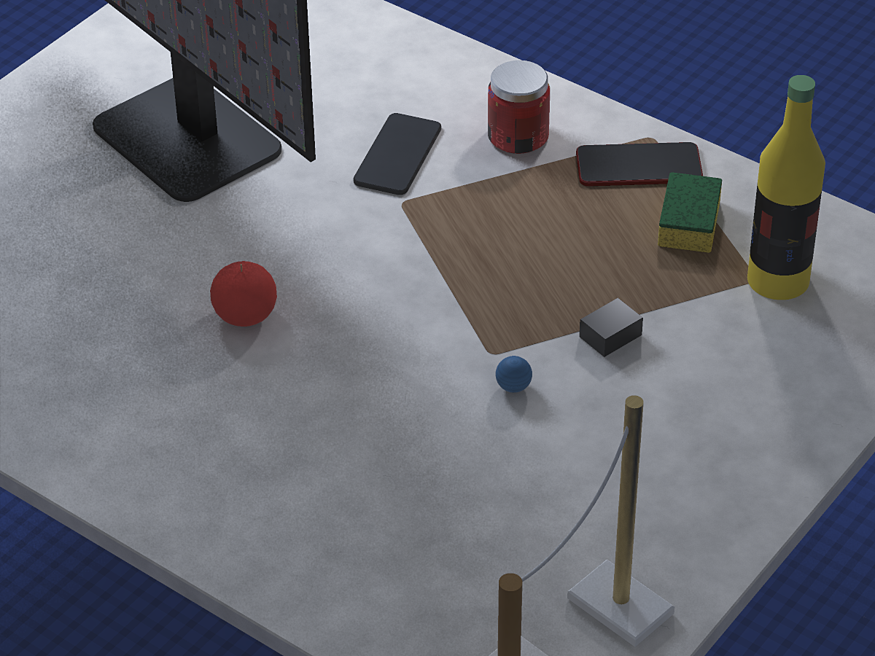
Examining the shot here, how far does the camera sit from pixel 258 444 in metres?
2.752

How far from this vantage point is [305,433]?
108.81 inches

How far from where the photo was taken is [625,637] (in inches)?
99.75

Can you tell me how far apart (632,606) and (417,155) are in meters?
0.796

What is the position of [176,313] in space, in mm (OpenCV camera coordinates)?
(-316, -17, 2911)

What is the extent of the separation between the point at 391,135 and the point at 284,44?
0.356m

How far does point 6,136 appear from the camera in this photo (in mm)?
3161

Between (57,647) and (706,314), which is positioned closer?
(706,314)

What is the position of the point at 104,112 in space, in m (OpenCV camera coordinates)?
(-0.439, -0.284, 3.180)

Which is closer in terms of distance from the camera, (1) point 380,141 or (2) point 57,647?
(1) point 380,141

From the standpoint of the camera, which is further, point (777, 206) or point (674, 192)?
point (674, 192)

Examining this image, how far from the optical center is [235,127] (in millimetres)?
3154

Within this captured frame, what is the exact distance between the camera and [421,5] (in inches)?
178.49

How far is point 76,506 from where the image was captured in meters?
2.684

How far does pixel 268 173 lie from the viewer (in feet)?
10.178

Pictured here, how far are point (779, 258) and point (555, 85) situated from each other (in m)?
0.498

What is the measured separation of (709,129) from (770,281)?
138.8 cm
